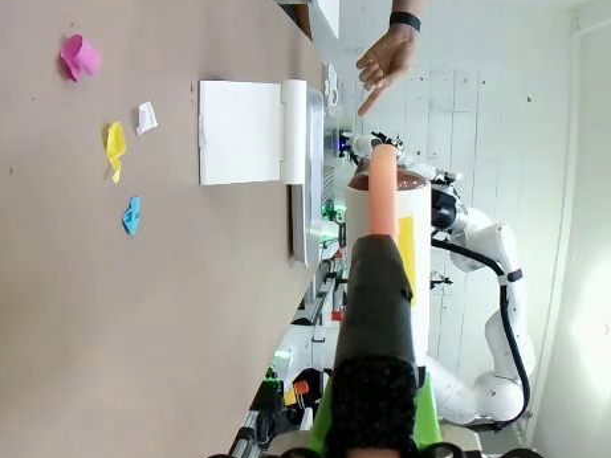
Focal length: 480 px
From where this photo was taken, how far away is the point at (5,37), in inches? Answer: The camera is 8in from the point at (5,37).
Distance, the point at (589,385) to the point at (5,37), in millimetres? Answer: Around 3780mm, point to point.
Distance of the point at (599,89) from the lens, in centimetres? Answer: 297cm, roughly.
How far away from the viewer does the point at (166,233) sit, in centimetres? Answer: Maybe 40cm.
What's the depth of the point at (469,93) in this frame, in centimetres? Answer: Depth: 370cm.
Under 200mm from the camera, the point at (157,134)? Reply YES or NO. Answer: NO
